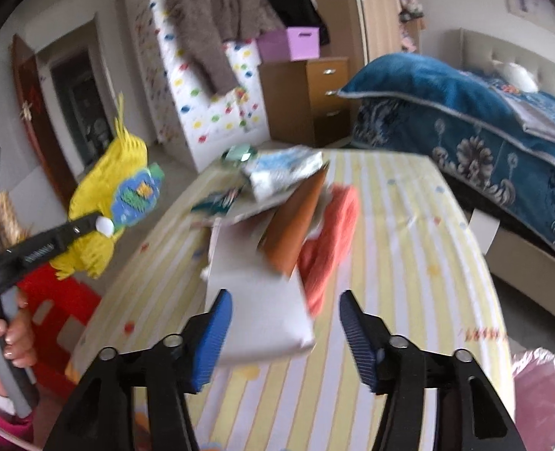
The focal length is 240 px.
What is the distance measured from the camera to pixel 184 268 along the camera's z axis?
24.9cm

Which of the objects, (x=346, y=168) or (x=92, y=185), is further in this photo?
(x=346, y=168)

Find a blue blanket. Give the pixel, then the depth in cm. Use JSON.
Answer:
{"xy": [473, 122], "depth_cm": 30.6}

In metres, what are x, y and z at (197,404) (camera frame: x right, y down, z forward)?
(-0.063, 0.134, 0.134)

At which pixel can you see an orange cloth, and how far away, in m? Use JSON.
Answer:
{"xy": [332, 237], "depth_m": 0.197}

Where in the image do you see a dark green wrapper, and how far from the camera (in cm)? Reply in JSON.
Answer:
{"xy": [217, 201], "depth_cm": 30.2}

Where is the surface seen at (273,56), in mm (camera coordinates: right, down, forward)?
(-34, -1078, 1224)

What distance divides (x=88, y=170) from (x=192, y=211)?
3997 millimetres

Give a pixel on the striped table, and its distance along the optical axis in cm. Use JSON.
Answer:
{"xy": [416, 245], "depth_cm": 22.0}

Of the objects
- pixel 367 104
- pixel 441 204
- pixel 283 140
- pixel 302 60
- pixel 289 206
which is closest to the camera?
pixel 289 206

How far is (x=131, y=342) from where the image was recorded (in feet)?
0.588

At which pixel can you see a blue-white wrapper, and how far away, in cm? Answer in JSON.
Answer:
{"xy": [282, 168], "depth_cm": 31.1}

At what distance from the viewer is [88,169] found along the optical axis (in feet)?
9.483

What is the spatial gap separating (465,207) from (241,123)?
1.404m

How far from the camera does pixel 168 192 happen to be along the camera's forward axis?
4.490 feet

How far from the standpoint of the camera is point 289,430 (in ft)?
0.373

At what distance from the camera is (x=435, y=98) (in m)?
0.339

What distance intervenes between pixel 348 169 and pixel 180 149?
1488 millimetres

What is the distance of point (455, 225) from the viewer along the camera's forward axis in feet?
0.764

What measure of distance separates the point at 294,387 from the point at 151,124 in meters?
3.075

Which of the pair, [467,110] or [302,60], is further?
[302,60]

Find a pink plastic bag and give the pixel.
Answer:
(538, 398)

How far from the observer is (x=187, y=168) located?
5.273 feet
